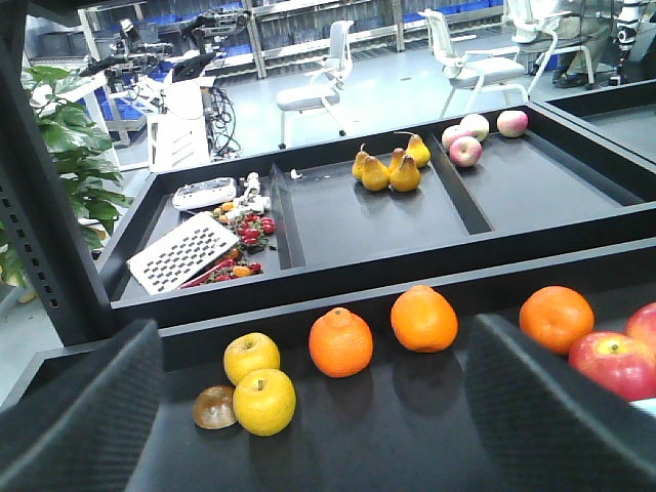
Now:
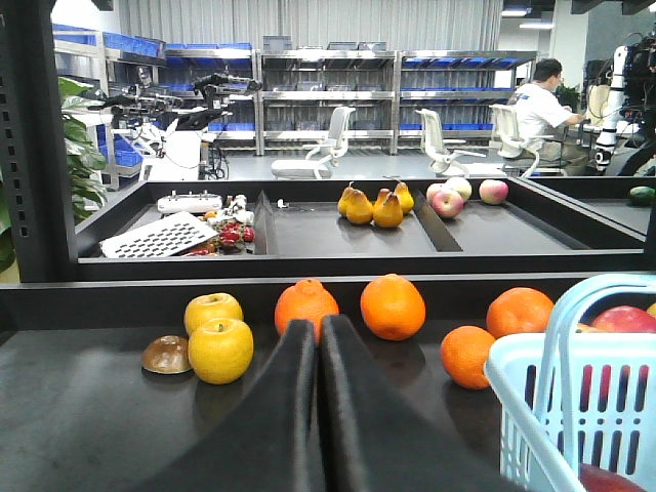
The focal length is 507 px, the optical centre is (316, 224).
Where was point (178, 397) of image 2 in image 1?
[234, 455]
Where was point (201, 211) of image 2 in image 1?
[217, 202]
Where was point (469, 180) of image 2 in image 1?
[485, 115]
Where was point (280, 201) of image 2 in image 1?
[293, 171]
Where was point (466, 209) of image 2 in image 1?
[486, 150]
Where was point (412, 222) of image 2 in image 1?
[431, 178]
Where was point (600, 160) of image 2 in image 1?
[623, 39]
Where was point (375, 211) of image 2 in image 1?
[391, 176]
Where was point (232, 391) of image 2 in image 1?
[282, 442]
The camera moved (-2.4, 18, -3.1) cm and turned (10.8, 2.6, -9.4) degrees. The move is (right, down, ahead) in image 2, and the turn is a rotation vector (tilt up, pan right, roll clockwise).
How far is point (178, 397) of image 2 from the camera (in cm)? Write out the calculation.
Match in image 1: (234, 455)
Lens distortion: small
With the camera's turn undone = (234, 455) rotated by (-10.8, -2.6, 9.4) degrees = (150, 564)
Shift in y = 564 - 397 = 167 px
Pixels from centre = 564 - 224 = 340 px
Depth = (focal length × move down - pixels from centre × move ahead) / shift = (507 × 18 - 340 × (-3.1)) / 167 = (9126 - (-1054)) / 167 = 10180 / 167 = 61.0 cm
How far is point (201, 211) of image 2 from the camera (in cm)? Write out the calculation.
Match in image 1: (217, 202)
Lens distortion: small
With the camera's turn undone = (217, 202) rotated by (-10.8, -2.6, 9.4) degrees = (189, 280)
Shift in y = 280 - 211 = 69 px
Pixels from centre = 280 - 224 = 56 px
Depth = (focal length × move down - pixels from centre × move ahead) / shift = (507 × 18 - 56 × (-3.1)) / 69 = (9126 - (-173.6)) / 69 = 9299.6 / 69 = 134.8 cm
